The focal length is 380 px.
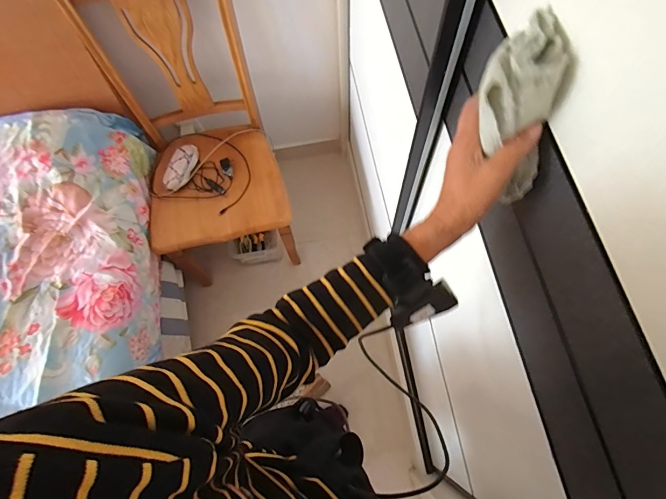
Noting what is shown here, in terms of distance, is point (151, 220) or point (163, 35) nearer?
point (163, 35)

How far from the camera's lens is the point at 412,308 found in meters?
0.400

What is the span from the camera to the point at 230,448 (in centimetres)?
26.0

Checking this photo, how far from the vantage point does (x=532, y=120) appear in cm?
33.1

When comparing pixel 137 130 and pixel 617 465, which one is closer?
pixel 617 465

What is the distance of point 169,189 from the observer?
1199mm

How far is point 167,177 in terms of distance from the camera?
1203 millimetres

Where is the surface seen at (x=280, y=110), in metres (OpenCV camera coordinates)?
(-0.209, -0.549, 1.497)

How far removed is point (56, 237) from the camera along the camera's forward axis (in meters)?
1.046

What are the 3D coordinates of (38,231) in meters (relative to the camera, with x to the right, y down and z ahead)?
(-0.815, -0.050, 1.043)

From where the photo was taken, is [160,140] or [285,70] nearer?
[160,140]

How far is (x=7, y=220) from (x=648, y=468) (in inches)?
54.83

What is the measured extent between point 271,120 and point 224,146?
0.338 metres

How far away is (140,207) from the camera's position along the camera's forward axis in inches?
45.07

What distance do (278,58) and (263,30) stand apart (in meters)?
0.102

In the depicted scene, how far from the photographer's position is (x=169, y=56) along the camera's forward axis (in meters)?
1.044

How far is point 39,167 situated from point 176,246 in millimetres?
419

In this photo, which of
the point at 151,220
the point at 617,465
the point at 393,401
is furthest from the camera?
the point at 393,401

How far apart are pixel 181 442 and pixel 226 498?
58mm

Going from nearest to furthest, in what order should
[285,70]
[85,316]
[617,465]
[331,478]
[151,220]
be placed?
[617,465] < [331,478] < [85,316] < [151,220] < [285,70]

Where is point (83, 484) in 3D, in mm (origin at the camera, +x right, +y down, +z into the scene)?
(-103, 97, 156)

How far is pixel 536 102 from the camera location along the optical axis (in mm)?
309

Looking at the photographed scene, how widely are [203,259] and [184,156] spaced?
41.9 cm
